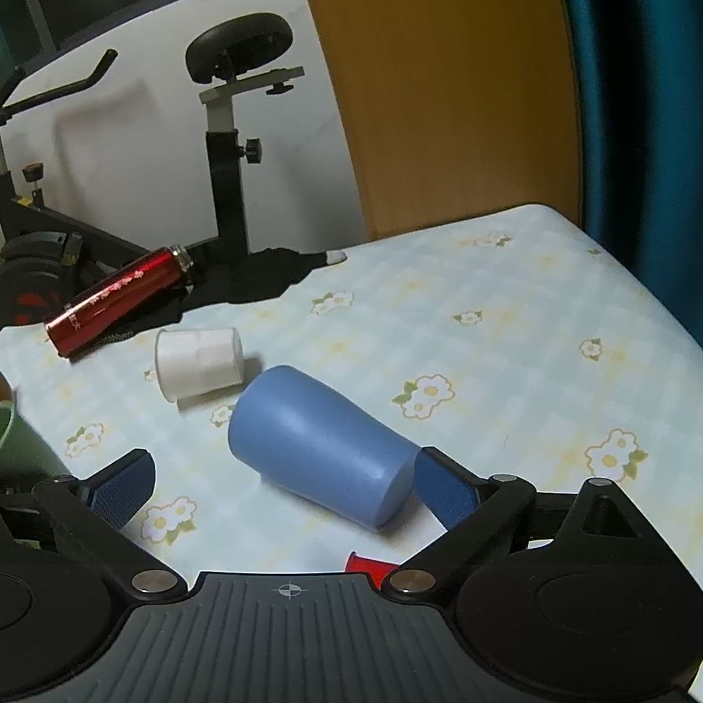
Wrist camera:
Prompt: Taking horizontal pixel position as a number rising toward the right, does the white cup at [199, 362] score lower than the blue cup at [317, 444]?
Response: yes

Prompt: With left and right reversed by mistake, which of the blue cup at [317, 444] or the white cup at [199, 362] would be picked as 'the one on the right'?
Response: the white cup

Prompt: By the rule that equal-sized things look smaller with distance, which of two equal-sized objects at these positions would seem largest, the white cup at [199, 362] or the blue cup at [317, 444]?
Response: the blue cup

